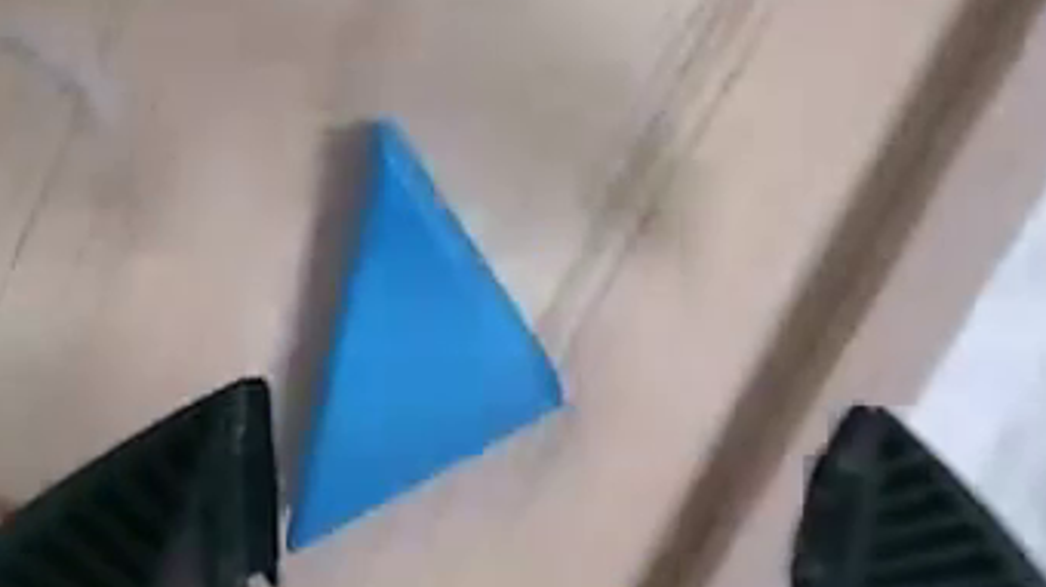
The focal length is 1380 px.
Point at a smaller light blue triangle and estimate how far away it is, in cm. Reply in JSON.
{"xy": [435, 370], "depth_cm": 14.0}
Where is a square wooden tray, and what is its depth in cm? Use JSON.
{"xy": [742, 7], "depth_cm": 12.8}
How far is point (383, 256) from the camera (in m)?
0.137
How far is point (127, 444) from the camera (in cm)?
11.2
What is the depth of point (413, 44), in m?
0.131
